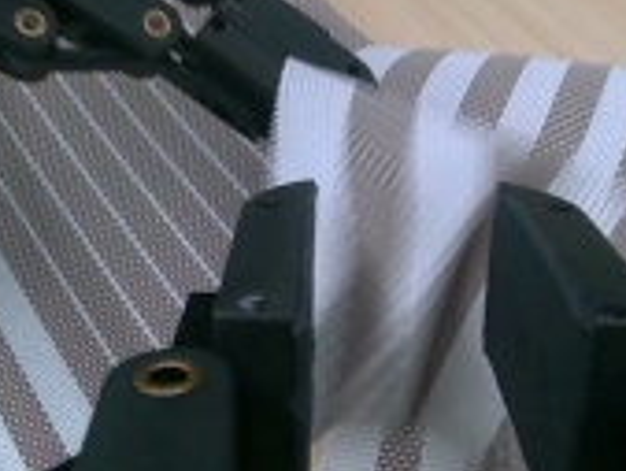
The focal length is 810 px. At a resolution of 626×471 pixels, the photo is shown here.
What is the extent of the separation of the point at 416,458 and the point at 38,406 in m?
0.109

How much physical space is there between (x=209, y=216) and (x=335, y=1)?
10.6 centimetres

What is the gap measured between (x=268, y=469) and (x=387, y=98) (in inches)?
3.84

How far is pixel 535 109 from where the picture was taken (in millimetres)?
265

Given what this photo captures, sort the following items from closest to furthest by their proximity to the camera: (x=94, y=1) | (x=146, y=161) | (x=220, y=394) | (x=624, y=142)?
(x=220, y=394), (x=94, y=1), (x=624, y=142), (x=146, y=161)

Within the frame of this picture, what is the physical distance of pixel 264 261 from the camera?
0.088m

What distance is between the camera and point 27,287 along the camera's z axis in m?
0.258

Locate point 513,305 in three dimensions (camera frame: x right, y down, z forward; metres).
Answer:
(0.025, 0.009, 0.101)

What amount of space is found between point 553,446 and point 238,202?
0.189 m

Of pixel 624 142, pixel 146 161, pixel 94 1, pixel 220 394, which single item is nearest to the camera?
pixel 220 394

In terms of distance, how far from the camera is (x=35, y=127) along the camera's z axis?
0.966 ft

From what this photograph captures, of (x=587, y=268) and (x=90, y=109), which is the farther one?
(x=90, y=109)

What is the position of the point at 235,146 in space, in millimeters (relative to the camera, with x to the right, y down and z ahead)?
(-27, -31, 276)

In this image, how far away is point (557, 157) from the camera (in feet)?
0.823

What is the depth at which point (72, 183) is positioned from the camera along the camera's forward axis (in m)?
0.278

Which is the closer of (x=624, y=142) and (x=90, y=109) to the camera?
(x=624, y=142)

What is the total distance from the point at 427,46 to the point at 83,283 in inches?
5.75

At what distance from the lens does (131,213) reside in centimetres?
26.8

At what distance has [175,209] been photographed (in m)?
0.266

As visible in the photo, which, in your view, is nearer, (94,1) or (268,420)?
(268,420)

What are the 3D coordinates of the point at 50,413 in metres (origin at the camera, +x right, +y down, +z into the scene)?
(-0.075, 0.050, 0.234)

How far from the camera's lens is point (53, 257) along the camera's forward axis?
263mm

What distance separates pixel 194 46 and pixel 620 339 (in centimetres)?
11.5
